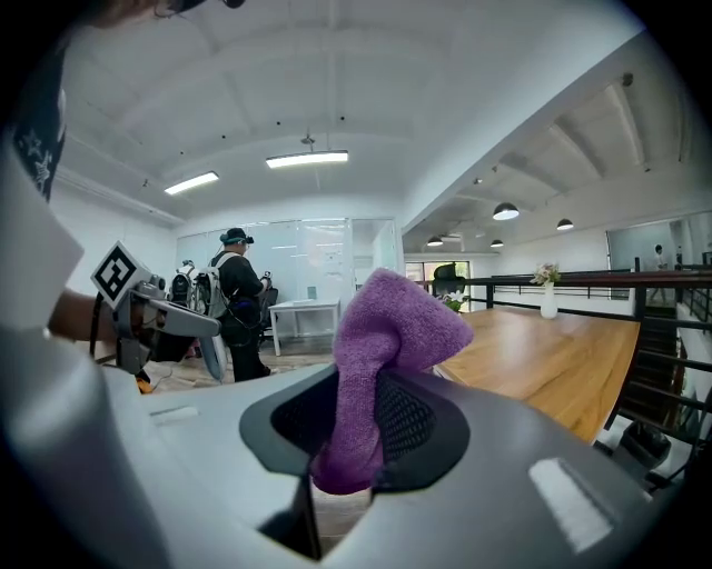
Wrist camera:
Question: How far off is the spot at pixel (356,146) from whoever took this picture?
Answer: The spot at pixel (356,146) appears at a camera distance of 2640 mm.

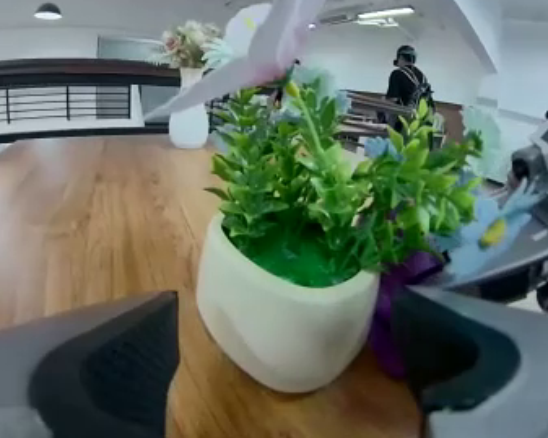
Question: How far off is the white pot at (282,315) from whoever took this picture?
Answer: The white pot at (282,315) appears at a camera distance of 120 mm.

